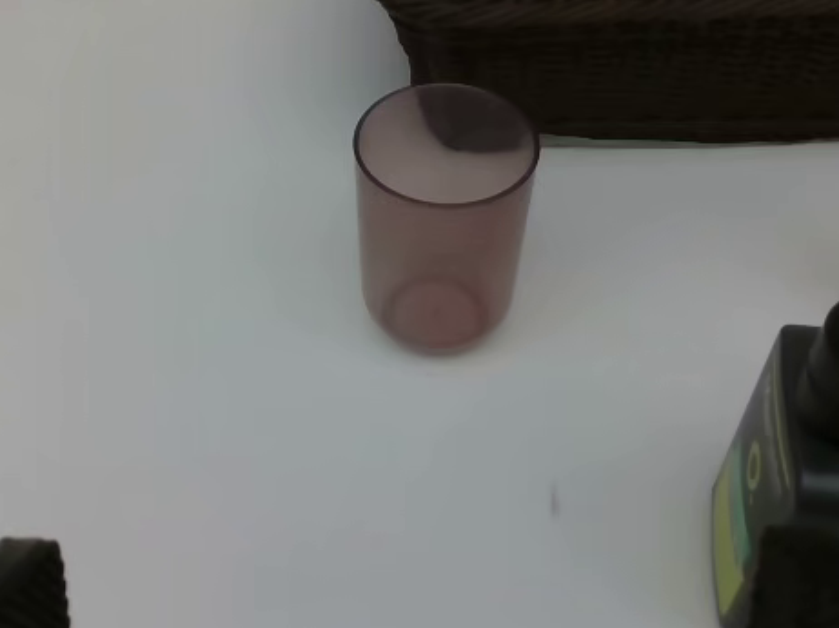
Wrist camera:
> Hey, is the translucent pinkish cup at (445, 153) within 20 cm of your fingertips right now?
Nope.
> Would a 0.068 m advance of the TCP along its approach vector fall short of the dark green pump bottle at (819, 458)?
Yep.
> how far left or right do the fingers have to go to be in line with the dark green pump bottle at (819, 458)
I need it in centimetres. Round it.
Probably 12 cm right.
